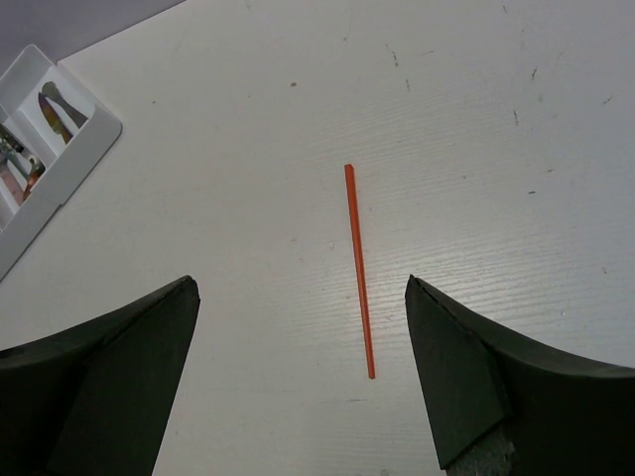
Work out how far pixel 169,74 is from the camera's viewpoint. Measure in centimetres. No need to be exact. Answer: Estimated at 52 cm.
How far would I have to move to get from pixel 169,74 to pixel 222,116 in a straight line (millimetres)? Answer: It's about 133 mm.
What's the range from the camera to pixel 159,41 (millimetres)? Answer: 549 mm, roughly.
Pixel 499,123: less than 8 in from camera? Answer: No
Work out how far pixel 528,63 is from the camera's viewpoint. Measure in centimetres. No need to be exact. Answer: It's about 33 cm away.
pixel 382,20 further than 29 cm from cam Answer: Yes
